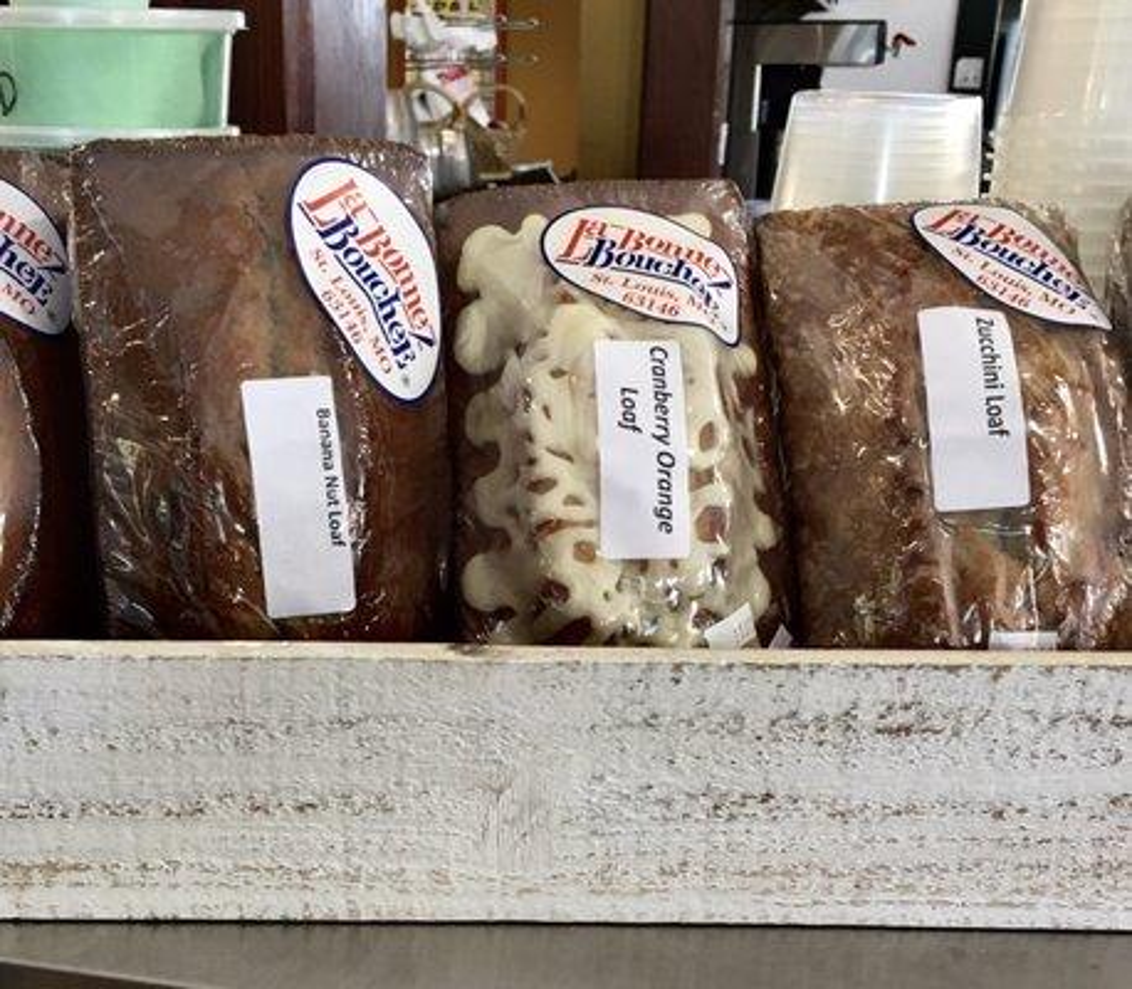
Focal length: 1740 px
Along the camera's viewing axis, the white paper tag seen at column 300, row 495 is 49.5 centimeters out.
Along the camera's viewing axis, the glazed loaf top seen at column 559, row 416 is 50.3 centimeters out.
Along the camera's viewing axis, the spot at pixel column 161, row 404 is 50.1 centimeters out.
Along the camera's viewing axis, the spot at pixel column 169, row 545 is 50.2 centimeters out.
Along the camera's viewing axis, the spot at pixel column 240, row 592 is 49.5 centimeters out.
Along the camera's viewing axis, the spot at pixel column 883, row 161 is 61.1 centimeters out.
